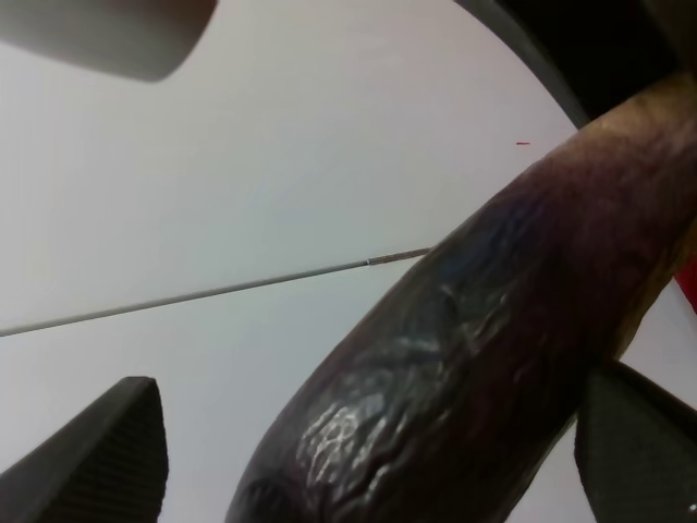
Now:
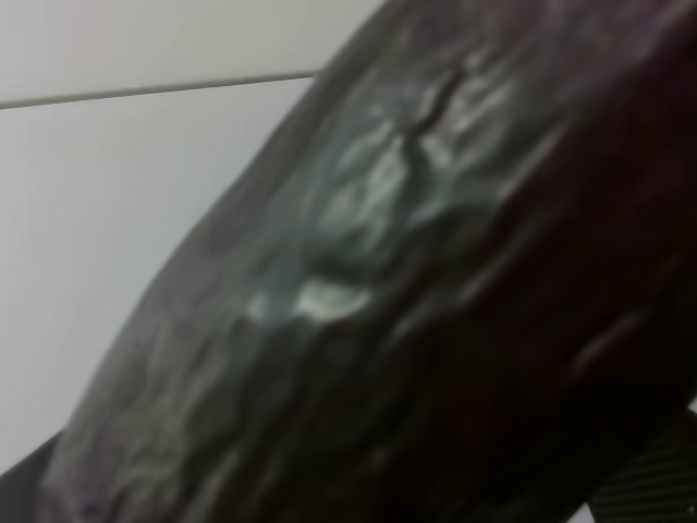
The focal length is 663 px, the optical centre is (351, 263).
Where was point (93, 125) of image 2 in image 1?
[91, 345]
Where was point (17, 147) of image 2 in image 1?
[24, 370]
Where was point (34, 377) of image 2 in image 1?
out of view
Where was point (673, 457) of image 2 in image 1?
on the gripper
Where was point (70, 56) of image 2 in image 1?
[70, 284]
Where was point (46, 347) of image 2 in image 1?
out of view
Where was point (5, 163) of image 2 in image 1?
[13, 386]
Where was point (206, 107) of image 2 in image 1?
[190, 319]
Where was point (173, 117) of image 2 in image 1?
[162, 330]
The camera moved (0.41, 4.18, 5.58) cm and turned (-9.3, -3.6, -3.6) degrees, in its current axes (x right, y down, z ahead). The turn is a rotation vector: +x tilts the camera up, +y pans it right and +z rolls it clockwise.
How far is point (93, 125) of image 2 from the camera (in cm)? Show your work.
In image 1: (91, 345)
Lens distortion: small
With the camera's turn undone = (91, 345) rotated by (9.3, 3.6, 3.6) degrees = (138, 222)
Disparity in y = 222 - 125 = 97 px
Pixels from centre = 222 - 263 = -41 px
Depth = (focal length × move down - pixels from centre × move ahead) / disparity = (663 × 4.18 - (-41) × 5.58) / 97 = (2771.34 - (-228.78)) / 97 = 3000.12 / 97 = 30.9 cm
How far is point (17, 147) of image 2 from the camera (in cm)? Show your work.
In image 1: (24, 370)
Lens distortion: small
With the camera's turn undone = (24, 370) rotated by (9.3, 3.6, 3.6) degrees = (75, 241)
Disparity in y = 241 - 147 = 94 px
Pixels from centre = 241 - 263 = -22 px
Depth = (focal length × move down - pixels from centre × move ahead) / disparity = (663 × 4.18 - (-22) × 5.58) / 94 = (2771.34 - (-122.76)) / 94 = 2894.1 / 94 = 30.8 cm
